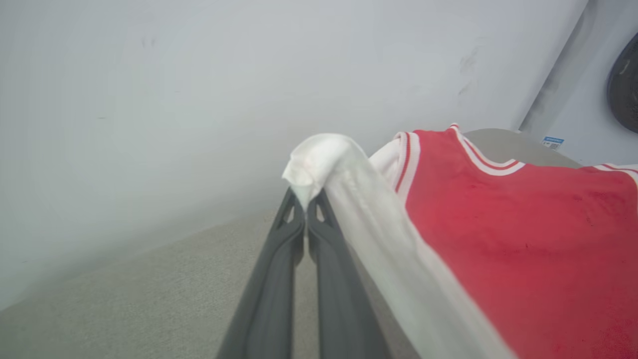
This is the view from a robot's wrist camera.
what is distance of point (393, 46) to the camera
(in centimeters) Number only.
48.5

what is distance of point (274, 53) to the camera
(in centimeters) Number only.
41.2

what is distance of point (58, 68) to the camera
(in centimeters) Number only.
31.7

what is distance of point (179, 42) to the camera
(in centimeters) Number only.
35.5

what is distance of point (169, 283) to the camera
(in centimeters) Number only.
32.7

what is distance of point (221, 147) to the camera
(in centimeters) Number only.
47.4

